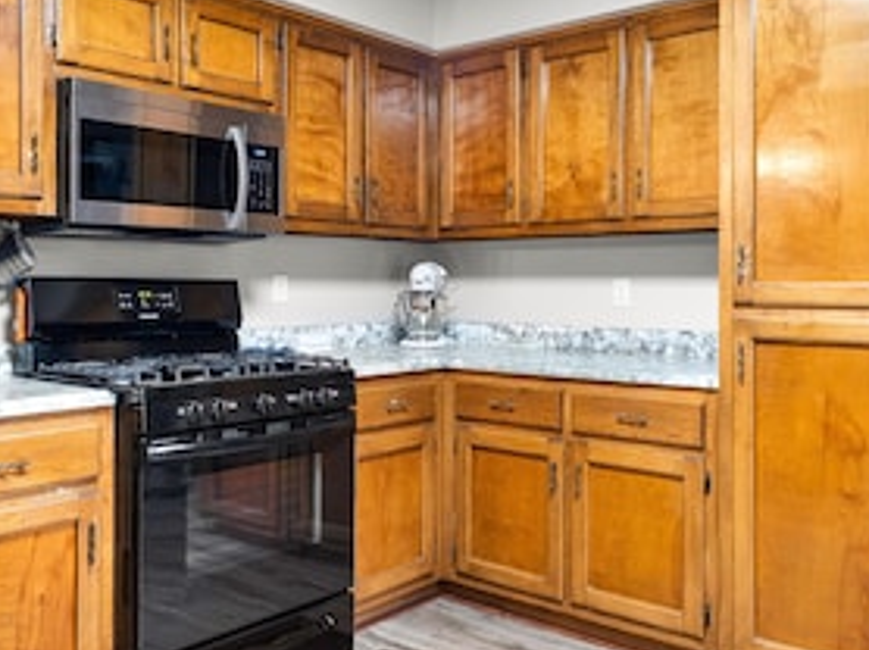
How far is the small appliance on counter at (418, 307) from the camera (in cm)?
427.0
